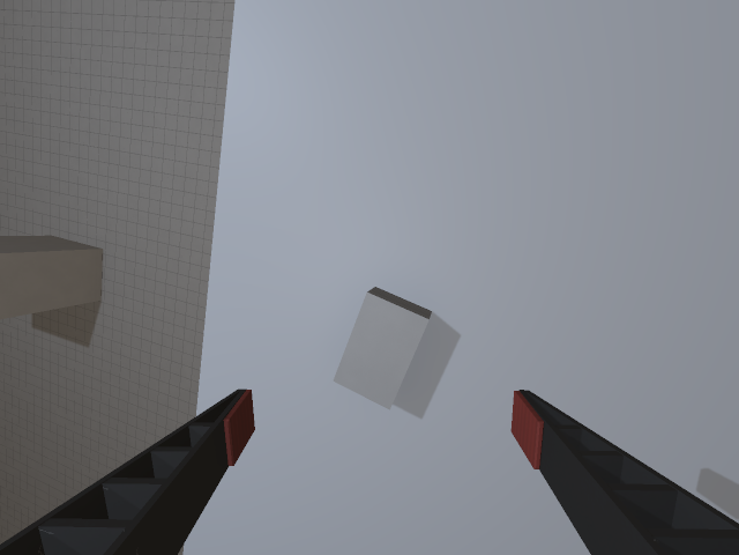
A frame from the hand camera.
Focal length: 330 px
Point <104, 450> lies at a distance from the block seen at <381, 346> of about 219.9 cm.
Between the block seen at <381, 346> and point <194, 264>, the more distant from the lens is point <194, 264>.
The range from the camera to point <104, 450> is 173.0 cm.
Between point <219, 118> and point <579, 202>, the one lying at greater depth is point <219, 118>.
The range from the camera to point <504, 405> is 28.3 cm.
